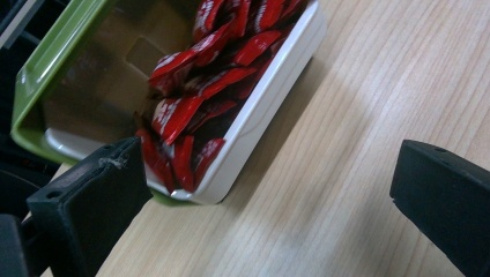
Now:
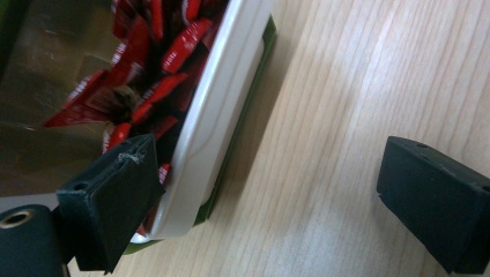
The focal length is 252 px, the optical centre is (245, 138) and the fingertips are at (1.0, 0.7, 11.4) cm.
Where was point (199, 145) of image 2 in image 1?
[249, 127]
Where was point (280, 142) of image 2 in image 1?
[302, 146]
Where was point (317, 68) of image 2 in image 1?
[344, 91]
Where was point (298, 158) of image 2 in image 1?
[317, 161]
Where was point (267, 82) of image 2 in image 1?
[298, 94]
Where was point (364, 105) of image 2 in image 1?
[381, 127]
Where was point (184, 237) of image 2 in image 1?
[194, 216]
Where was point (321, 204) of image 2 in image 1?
[332, 201]
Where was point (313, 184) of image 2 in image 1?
[327, 184]
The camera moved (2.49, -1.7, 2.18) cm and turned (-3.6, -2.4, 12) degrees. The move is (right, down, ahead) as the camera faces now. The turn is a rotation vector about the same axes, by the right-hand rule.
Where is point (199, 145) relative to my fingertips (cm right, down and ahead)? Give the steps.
Same point in image 1: (249, 127)
Lens distortion: small
With the camera's turn undone = (249, 127) rotated by (3.6, 2.4, -12) degrees = (255, 109)
Shift in x = 255 − 199 = 56 px
Pixels from centre = 255 − 245 = 10 px
Depth = (focal length × move right − pixels from centre × move ahead) ÷ shift = (252 × 2.49 − 10 × 2.18) ÷ 56 = (627.48 − 21.8) ÷ 56 = 605.68 ÷ 56 = 10.8 cm
Right of the camera = (x − centre x) × depth ÷ focal length = (199 − 245) × 10.8 ÷ 252 = -2.0 cm
Down from the camera = (y − centre y) × depth ÷ focal length = (145 − 138) × 10.8 ÷ 252 = 0.3 cm
Offset = (right, down, depth) − fingertips = (-2.0, 0.3, 10.8) − (1.0, 0.7, 11.4) = (-3.0, -0.4, -0.6) cm
If I closed now, would that point be between the fingertips? maybe
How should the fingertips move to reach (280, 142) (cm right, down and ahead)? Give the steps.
Same point in image 1: (302, 146)
Lens distortion: small
With the camera's turn undone = (302, 146) rotated by (3.6, 2.4, -12) degrees = (312, 117)
Shift in x = 312 − 280 = 32 px
Pixels from centre = 312 − 245 = 67 px
Depth = (focal length × move right − pixels from centre × move ahead) ÷ shift = (252 × 2.49 − 67 × 2.18) ÷ 32 = (627.48 − 146.06) ÷ 32 = 481.42 ÷ 32 = 15.0 cm
Right of the camera = (x − centre x) × depth ÷ focal length = (280 − 245) × 15.0 ÷ 252 = 2.1 cm
Down from the camera = (y − centre y) × depth ÷ focal length = (142 − 138) × 15.0 ÷ 252 = 0.2 cm
Offset = (right, down, depth) − fingertips = (2.1, 0.2, 15.0) − (1.0, 0.7, 11.4) = (1.1, -0.5, 3.6) cm
If I closed now, would that point be between the fingertips? no
